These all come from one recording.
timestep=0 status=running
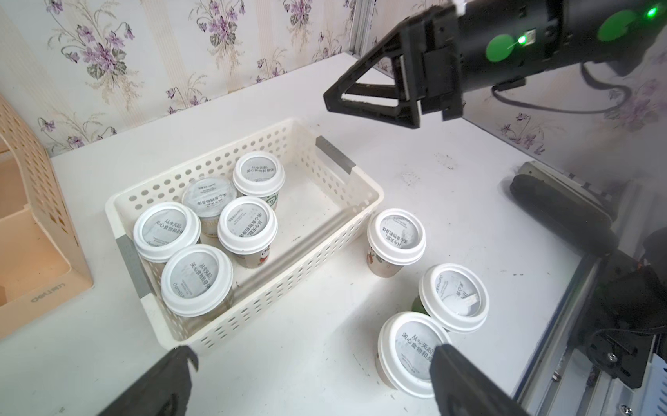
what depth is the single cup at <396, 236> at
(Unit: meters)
approx. 0.346 meters

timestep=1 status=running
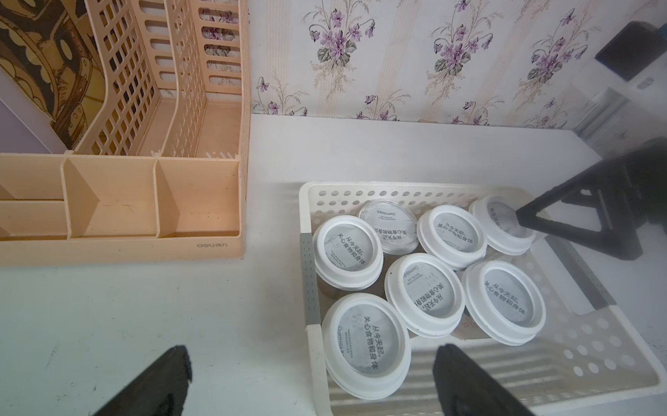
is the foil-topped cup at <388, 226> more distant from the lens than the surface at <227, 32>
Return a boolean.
false

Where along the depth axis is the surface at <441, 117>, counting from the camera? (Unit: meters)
approx. 0.619 meters

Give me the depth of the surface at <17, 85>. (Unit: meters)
approx. 0.213 meters

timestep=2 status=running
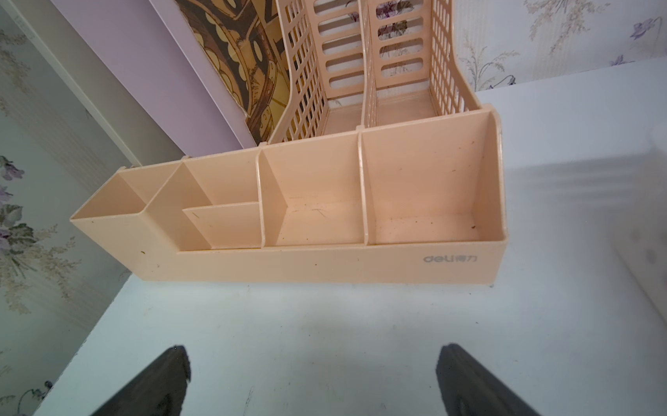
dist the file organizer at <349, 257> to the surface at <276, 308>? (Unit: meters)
approx. 0.078 meters

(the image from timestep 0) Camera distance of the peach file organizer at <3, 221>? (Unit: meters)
approx. 0.252 meters

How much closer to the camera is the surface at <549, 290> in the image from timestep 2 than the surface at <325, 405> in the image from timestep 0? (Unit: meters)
0.098 meters

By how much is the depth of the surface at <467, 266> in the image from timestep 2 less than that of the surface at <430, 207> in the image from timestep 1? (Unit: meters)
0.173 meters

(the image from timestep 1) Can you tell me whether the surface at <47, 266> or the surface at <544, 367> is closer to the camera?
the surface at <47, 266>

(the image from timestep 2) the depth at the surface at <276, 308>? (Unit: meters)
approx. 0.214 meters

